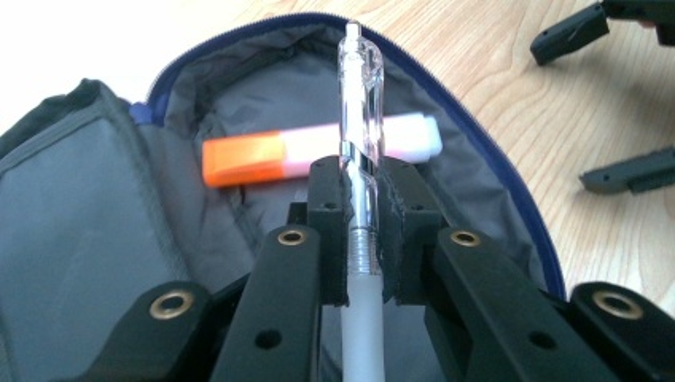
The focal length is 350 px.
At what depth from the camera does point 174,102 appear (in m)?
0.18

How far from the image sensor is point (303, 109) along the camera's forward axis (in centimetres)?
20.3

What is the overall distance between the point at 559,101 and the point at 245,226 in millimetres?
211

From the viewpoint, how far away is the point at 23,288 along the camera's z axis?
14.7 centimetres

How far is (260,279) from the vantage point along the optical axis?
2.52 inches

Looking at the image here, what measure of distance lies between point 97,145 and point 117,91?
82mm

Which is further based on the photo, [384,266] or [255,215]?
[255,215]

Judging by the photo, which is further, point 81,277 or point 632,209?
point 632,209

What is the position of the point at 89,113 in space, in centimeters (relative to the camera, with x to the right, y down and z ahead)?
(-11.8, -3.7, 16.3)

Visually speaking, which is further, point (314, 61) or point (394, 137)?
point (314, 61)

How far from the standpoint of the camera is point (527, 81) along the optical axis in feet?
0.75

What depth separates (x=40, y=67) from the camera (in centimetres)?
22.7

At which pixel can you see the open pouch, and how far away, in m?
(96, 207), 0.151 m

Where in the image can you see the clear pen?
[362, 112]

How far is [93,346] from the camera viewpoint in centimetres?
13.6

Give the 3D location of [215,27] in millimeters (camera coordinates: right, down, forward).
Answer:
(-87, -116, 245)

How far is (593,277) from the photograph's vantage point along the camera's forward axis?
6.91 inches

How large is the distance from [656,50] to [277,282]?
32.0cm

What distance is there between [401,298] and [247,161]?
112 millimetres
